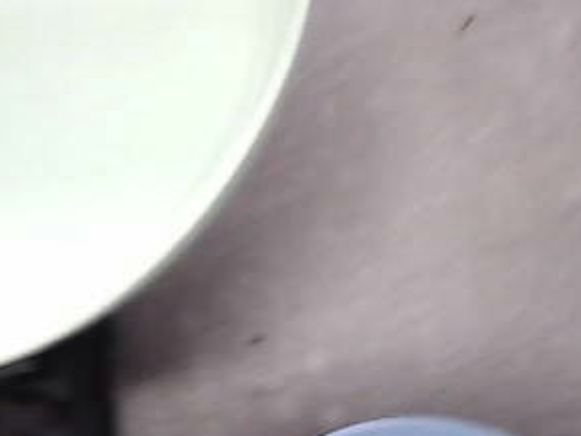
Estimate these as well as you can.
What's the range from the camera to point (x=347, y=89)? 41.8 centimeters
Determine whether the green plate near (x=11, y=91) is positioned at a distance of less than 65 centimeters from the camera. yes
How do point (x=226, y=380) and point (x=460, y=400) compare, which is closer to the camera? point (x=460, y=400)
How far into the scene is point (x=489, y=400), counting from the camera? 34.2 centimeters
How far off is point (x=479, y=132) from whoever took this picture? 37.6 centimeters
